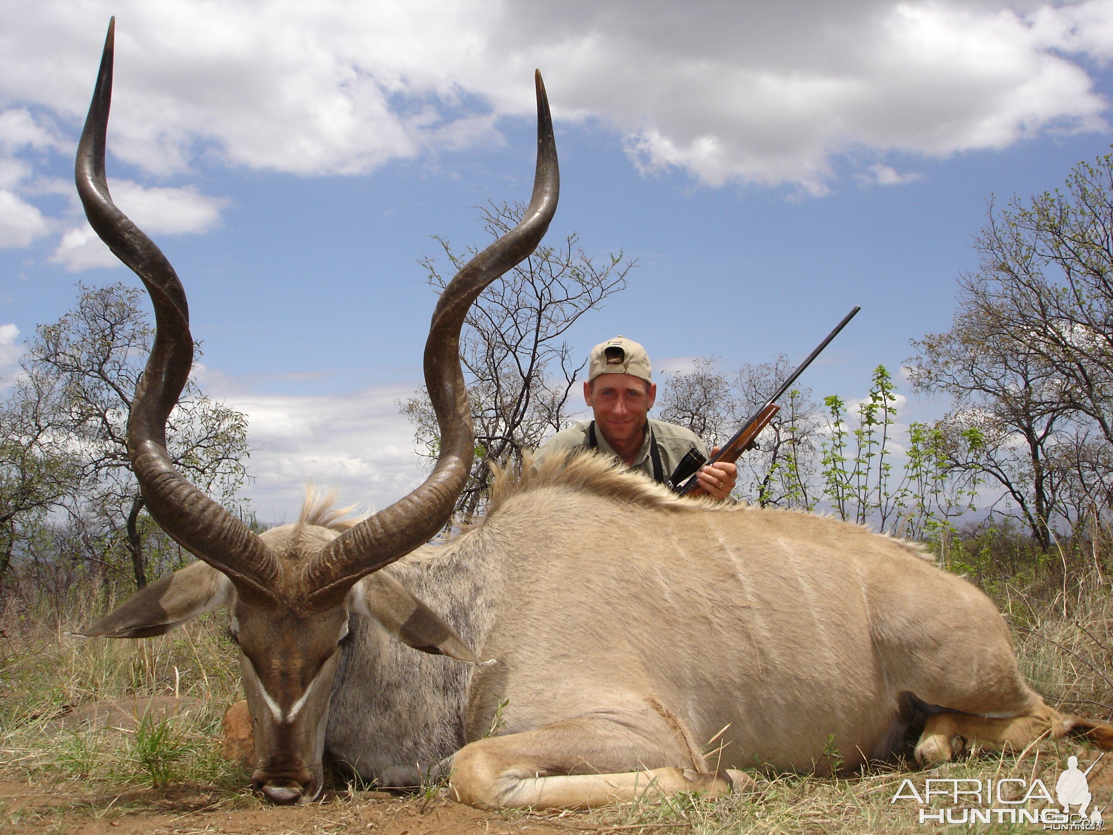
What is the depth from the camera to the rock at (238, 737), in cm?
348.6
